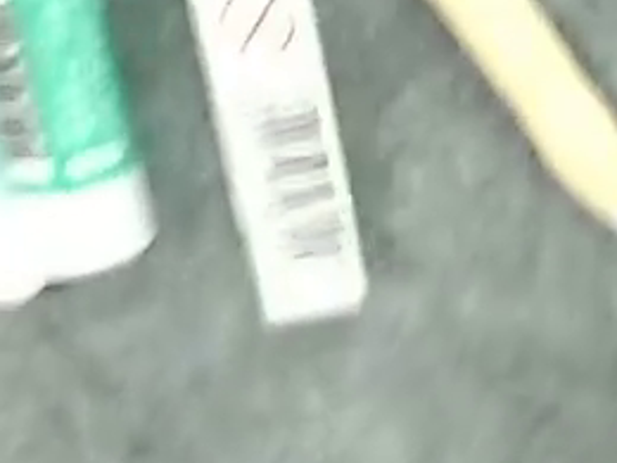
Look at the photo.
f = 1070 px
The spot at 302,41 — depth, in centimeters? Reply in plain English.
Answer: Around 15.1 cm.
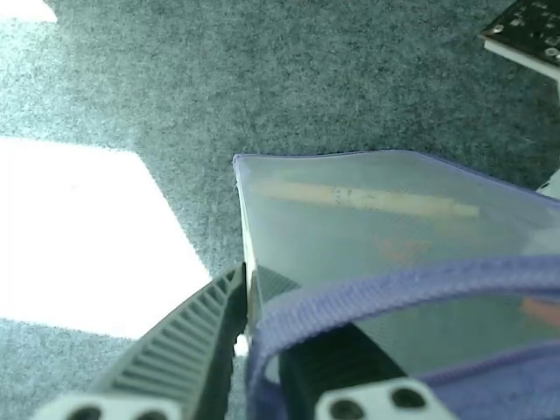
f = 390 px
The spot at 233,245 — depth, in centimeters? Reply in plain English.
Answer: Around 28.6 cm.
